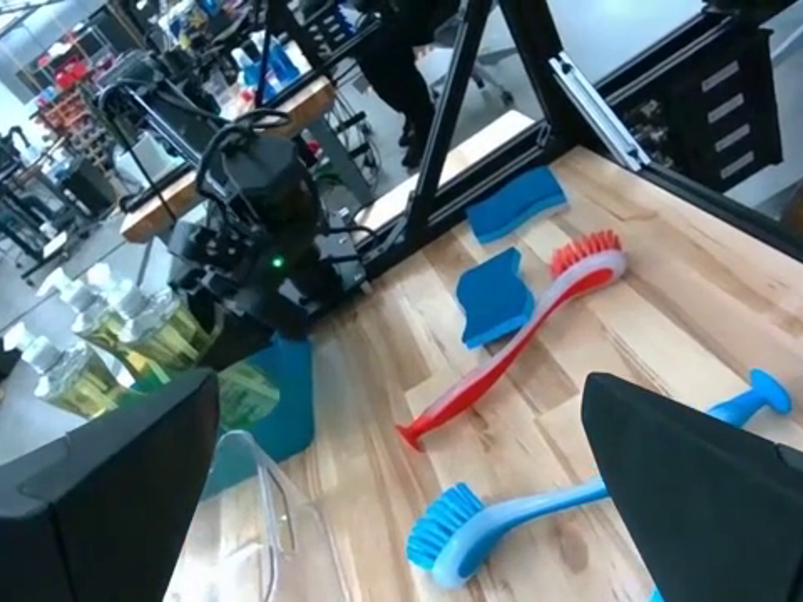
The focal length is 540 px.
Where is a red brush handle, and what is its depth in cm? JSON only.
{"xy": [447, 410], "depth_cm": 47.2}
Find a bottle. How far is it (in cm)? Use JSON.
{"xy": [79, 387], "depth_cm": 52.2}
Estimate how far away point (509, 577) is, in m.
0.36
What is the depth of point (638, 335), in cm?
44.0
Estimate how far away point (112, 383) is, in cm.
54.3
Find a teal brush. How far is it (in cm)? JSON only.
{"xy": [462, 527], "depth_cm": 37.4}
